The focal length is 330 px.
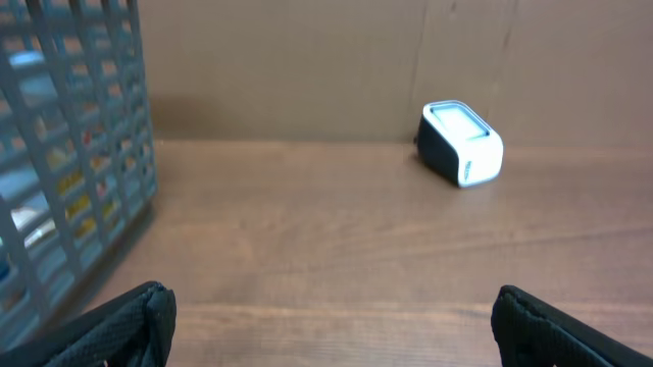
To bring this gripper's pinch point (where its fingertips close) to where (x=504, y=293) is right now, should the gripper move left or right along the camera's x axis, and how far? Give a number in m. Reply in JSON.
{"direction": "right", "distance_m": 0.050}

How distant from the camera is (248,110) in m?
0.611

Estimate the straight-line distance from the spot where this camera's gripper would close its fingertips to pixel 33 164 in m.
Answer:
0.219

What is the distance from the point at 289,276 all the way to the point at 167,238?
0.153 metres

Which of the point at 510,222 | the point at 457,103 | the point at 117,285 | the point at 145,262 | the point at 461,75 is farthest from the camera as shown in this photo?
the point at 461,75

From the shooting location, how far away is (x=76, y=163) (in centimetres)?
24.3

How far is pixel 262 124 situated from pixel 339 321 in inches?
16.96

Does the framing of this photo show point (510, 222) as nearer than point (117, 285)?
No

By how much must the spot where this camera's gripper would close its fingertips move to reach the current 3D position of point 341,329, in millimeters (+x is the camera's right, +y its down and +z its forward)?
(13, 89, 183)

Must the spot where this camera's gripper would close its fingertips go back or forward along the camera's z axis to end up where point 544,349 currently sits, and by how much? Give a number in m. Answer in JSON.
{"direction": "back", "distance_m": 0.022}

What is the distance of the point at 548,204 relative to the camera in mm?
453

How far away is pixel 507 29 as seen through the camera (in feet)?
1.768

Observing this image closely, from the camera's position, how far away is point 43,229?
8.64 inches

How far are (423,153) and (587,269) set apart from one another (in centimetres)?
26.5

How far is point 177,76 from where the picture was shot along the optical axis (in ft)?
1.906

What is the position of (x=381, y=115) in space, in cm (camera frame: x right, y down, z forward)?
(9.9, -12.7, 61.3)

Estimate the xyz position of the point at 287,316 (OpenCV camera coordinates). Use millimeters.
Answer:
(-35, 115, 288)

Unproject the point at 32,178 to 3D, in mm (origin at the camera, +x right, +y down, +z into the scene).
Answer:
(-185, -3, 206)

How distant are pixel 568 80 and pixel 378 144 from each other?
0.352 metres

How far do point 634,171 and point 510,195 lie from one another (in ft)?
0.856

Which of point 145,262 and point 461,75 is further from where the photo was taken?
point 461,75

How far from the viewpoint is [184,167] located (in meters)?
0.524

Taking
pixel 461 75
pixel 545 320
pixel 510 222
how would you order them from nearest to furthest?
1. pixel 545 320
2. pixel 510 222
3. pixel 461 75

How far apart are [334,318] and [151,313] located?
224mm

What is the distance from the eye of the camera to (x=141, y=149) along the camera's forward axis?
1.096 feet

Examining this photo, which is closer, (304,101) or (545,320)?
(545,320)

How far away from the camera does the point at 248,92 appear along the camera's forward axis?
595mm
